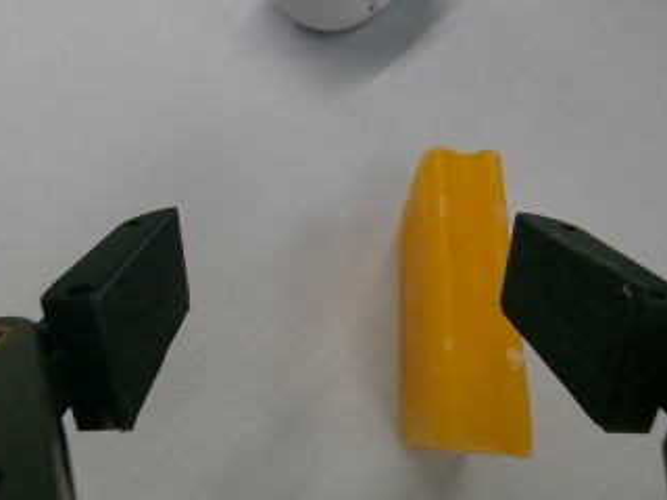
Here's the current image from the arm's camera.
(1) Please report the distance between the lens and the surface at (595,342).
Solution: Approximately 0.082 m
(2) Which one is farther, camera-wise: the surface at (492,71) or the soap at (463,313)?
Solution: The surface at (492,71)
(3) depth from camera for the surface at (69,36)
Solution: Approximately 0.277 m
(4) Estimate, in the real 3D scene, the distance from the surface at (622,357) to the soap at (463,313).
Solution: Approximately 0.077 m
(5) Checking: how far is the surface at (459,463) from my camera right now?
Solution: Approximately 0.192 m
(6) Give me the depth of the surface at (601,78).
Solution: Approximately 0.280 m
